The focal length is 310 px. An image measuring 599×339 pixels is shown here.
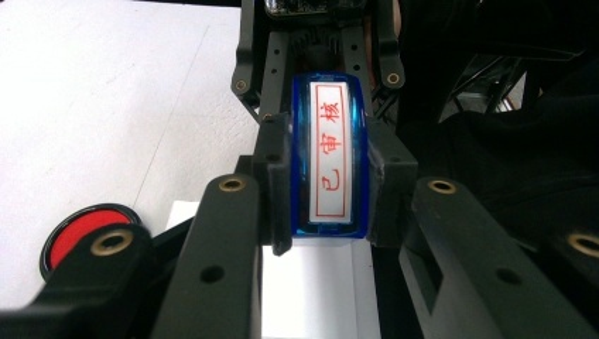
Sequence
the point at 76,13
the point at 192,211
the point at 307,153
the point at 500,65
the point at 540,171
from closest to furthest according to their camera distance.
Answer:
the point at 307,153 → the point at 192,211 → the point at 540,171 → the point at 76,13 → the point at 500,65

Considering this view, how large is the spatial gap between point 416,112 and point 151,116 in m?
0.346

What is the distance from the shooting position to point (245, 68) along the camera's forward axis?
0.150m

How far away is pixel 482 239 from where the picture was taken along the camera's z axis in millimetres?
61

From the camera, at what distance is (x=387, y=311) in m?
0.219

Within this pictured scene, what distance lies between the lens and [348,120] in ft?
0.336

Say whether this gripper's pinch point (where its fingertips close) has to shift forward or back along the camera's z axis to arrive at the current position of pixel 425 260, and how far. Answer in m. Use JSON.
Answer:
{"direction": "back", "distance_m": 0.029}

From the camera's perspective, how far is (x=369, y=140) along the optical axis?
10.1 centimetres

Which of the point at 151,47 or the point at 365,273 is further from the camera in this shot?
the point at 151,47

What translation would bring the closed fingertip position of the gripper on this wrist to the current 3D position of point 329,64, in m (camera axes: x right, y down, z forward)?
(0.012, -0.054, 0.062)

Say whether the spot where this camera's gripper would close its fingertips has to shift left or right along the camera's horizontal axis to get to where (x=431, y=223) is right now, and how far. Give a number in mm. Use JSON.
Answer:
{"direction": "right", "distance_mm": 25}

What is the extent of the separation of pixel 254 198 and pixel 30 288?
239 mm

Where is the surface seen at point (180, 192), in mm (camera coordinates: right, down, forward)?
(-105, 20, 268)

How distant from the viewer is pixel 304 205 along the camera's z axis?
9.9 centimetres

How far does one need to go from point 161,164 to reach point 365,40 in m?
0.217

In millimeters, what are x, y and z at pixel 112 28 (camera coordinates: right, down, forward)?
(-258, -194, 419)

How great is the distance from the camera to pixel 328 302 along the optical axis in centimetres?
21.9

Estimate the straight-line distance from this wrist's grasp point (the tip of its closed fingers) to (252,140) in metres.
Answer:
0.211

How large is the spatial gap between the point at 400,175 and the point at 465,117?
321 mm

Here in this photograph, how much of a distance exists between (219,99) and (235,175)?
282 millimetres

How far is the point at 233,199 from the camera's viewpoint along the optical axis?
0.074 metres

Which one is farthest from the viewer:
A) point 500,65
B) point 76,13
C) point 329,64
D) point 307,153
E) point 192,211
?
point 500,65

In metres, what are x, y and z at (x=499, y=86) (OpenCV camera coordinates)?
(0.520, -0.216, 0.792)

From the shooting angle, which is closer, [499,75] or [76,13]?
[76,13]

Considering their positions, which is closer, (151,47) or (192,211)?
(192,211)

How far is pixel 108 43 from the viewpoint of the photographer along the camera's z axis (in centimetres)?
39.8

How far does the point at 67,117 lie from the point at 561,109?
0.484 metres
